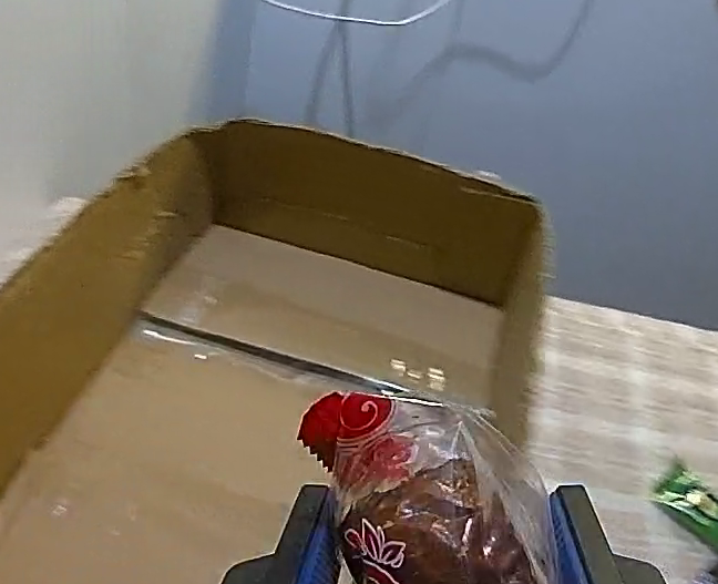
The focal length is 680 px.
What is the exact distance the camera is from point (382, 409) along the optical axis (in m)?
0.113

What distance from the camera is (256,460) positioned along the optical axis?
24.3 cm

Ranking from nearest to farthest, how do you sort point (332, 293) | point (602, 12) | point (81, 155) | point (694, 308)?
point (332, 293) → point (81, 155) → point (602, 12) → point (694, 308)

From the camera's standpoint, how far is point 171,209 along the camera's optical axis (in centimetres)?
30.8

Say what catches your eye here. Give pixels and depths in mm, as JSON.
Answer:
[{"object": "open cardboard box", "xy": [192, 413], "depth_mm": 255}]

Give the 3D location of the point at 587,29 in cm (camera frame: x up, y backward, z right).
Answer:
(27.5, -64.0, 22.9)

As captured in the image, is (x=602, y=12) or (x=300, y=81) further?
(x=300, y=81)

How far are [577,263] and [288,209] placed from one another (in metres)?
0.556

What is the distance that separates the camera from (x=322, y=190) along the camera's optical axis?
0.328 meters

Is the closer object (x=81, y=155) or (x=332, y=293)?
(x=332, y=293)

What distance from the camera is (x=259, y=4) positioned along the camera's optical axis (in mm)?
686

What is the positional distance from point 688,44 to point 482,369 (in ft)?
1.742

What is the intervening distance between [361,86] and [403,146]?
85 millimetres

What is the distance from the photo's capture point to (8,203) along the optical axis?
33.6 cm

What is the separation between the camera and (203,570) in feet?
0.674

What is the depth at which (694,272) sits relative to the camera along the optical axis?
0.781 meters

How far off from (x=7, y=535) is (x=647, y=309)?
80.0cm

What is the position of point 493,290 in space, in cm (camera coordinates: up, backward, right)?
(0.1, -32.2, 6.4)
